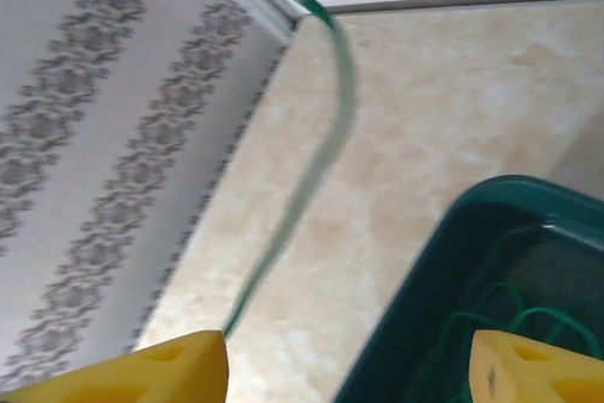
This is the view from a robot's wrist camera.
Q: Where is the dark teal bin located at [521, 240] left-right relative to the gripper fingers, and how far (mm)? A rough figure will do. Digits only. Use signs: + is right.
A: +131
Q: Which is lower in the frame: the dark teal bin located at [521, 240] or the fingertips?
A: the fingertips
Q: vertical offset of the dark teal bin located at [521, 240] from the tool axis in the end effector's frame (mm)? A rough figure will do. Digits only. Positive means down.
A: +122
